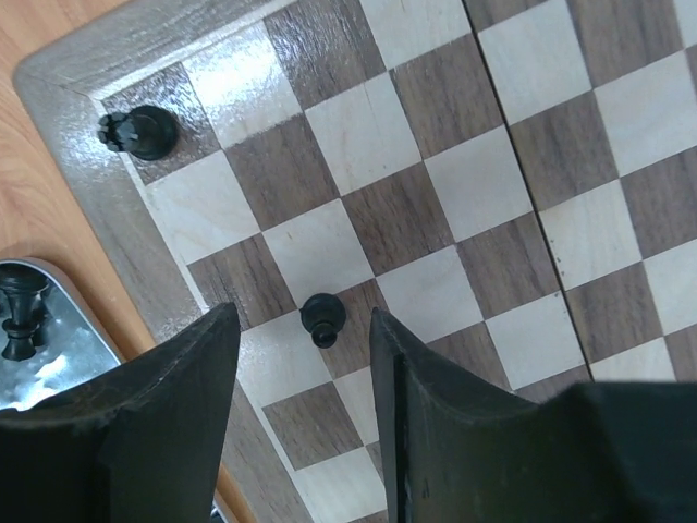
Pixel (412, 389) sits 8 cm from the camera.
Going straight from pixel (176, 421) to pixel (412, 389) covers 4 cm.
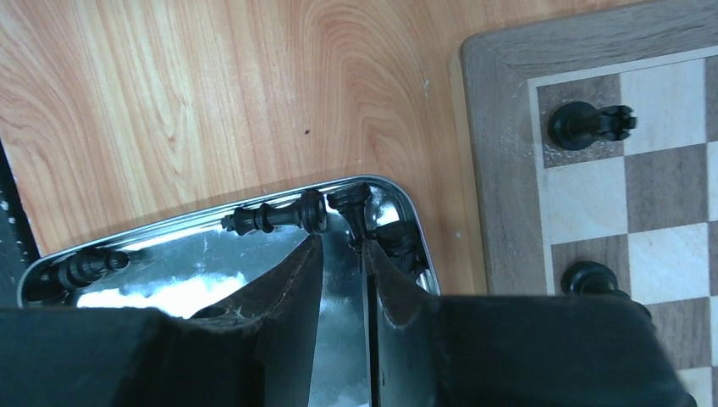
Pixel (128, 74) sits 16 cm from the camera.
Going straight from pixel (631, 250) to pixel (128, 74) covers 23 cm.
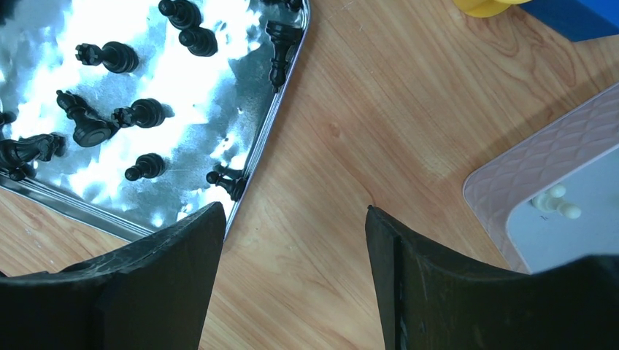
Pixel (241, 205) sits 21 cm from the camera.
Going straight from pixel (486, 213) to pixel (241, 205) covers 14 cm.
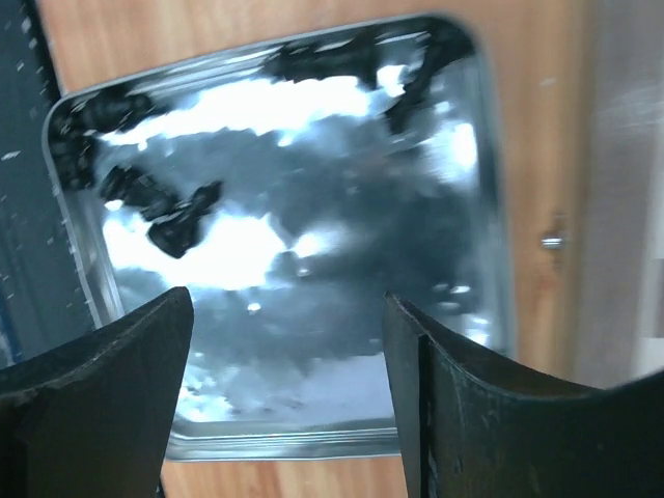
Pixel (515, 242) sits 19 cm from the camera.
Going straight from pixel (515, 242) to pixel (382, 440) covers 11 cm.
